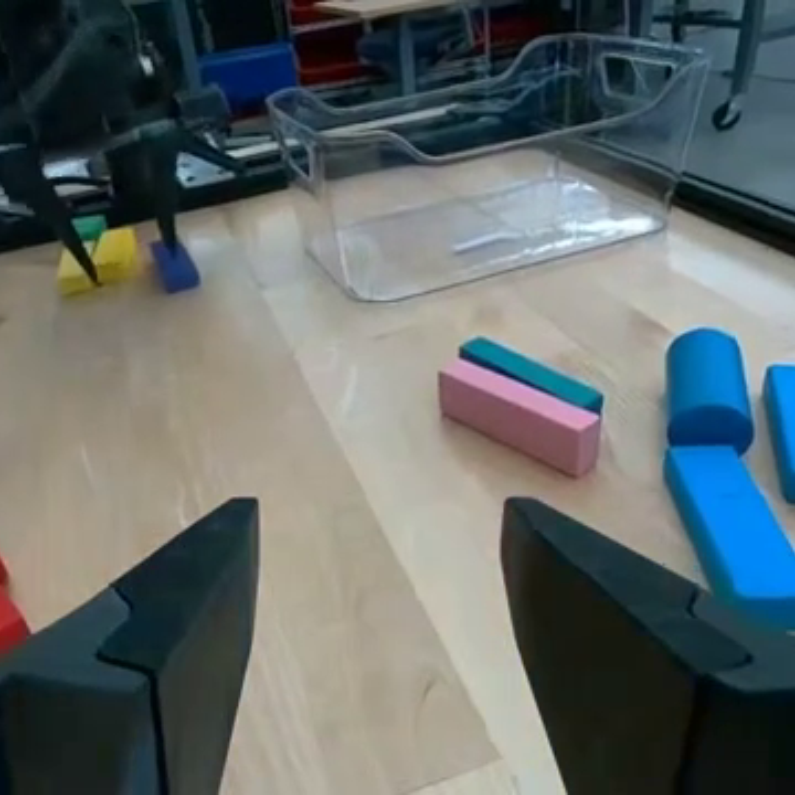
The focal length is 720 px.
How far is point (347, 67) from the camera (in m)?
3.48
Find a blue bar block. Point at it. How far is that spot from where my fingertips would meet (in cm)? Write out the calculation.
Where the fingertips would meet: pixel (385, 522), depth ≈ 10.9 cm
Blue bar block: pixel (758, 577), depth ≈ 22.2 cm
Ahead = object depth − fingertip depth = 22.2 − 10.9 = 11.3 cm
Right of the fingertips ≈ 12.7 cm
Down from the fingertips ≈ 3.7 cm
Straight-line distance = √(ahead² + right² + down²) = √(11.3² + 12.7² + 3.7²) = 17.4 cm
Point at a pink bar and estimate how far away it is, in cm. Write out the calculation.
Pixel: (493, 405)
Edge pixels: (440, 378), (598, 451)
Apparent span = √((598 − 440)² + (451 − 378)²) = 174 px
Actual span ≈ 7.6 cm
Distance from the camera = focal length × actual span / apparent span = 720 × 7.6 / 174 = 31.4 cm
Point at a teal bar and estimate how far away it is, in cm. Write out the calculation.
Pixel: (489, 354)
Edge pixels: (464, 344), (602, 403)
Apparent span = √((602 − 464)² + (403 − 344)²) = 150 px
Actual span ≈ 7.0 cm
Distance from the camera = focal length × actual span / apparent span = 720 × 7.0 / 150 = 33.6 cm
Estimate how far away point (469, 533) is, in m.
0.27
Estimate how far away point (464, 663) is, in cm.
22.8
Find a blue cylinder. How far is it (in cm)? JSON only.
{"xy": [709, 398], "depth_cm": 27.6}
